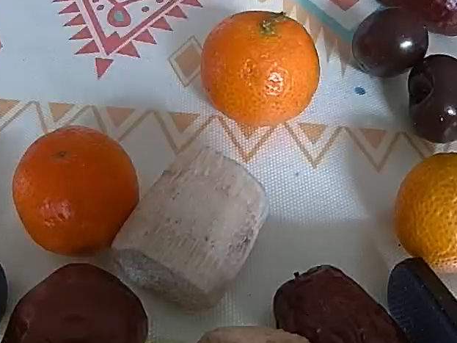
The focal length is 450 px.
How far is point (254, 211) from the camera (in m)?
0.101
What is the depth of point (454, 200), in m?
0.096
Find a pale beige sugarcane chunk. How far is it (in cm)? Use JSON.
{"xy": [190, 232], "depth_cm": 9.4}
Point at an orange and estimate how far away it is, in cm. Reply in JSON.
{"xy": [259, 60], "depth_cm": 12.4}
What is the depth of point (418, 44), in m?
0.137
